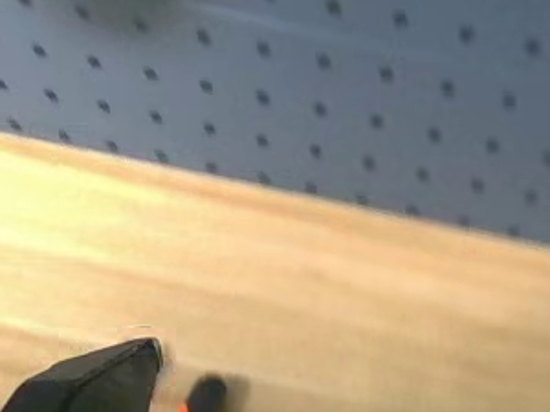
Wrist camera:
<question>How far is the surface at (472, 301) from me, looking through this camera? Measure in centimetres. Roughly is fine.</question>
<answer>Estimated at 31 centimetres.</answer>
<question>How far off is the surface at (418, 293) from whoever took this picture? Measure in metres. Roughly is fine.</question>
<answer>It's roughly 0.32 metres from the lens.</answer>
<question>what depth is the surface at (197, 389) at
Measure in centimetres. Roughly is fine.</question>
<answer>It's roughly 28 centimetres from the lens.</answer>
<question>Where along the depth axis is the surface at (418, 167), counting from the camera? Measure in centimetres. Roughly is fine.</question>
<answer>Estimated at 32 centimetres.</answer>
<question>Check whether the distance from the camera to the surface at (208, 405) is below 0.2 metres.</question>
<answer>no</answer>
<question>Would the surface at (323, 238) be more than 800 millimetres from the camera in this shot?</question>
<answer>no</answer>
